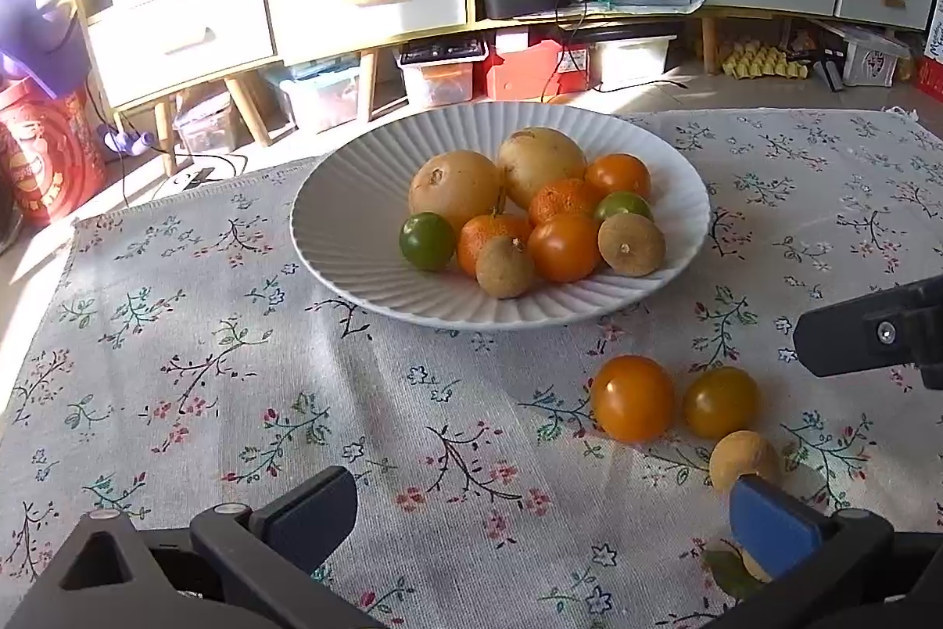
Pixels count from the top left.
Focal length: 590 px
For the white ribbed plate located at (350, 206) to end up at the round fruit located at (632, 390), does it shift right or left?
Right
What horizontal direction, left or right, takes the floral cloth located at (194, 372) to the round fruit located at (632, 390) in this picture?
Right
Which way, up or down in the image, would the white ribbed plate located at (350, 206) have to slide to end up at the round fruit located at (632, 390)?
Down
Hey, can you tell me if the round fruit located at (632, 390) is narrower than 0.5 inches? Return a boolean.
False
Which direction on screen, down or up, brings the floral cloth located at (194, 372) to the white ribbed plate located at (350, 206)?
Up
